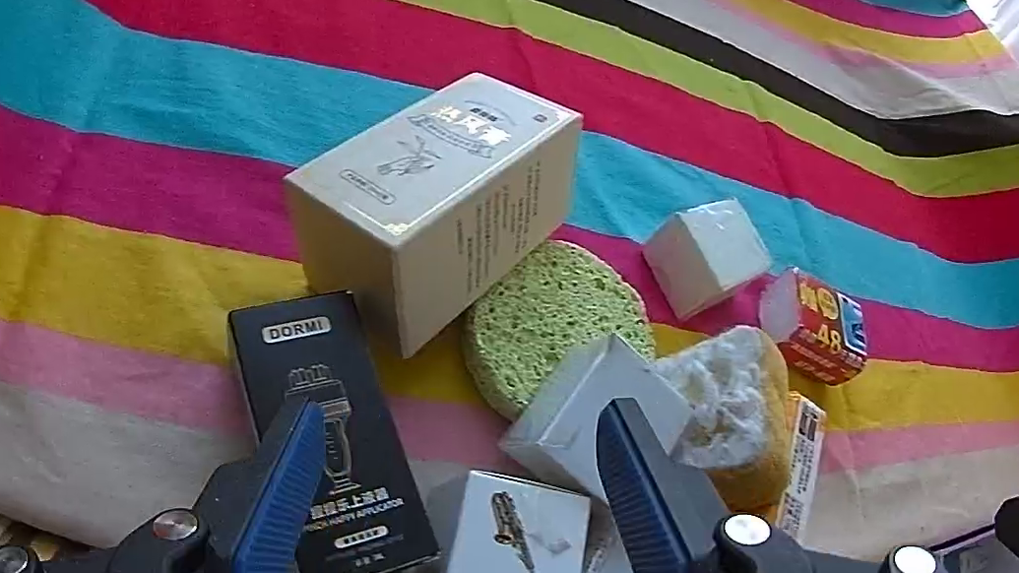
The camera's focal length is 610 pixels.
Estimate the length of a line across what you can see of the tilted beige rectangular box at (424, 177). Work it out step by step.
Actual size ≈ 6.8 cm
Endpoints: (377, 123), (507, 272)
Size in pixels = √((507 − 377)² + (272 − 123)²) = 198 px
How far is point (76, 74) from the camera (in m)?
0.217
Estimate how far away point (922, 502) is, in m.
0.259
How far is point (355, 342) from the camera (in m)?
0.170
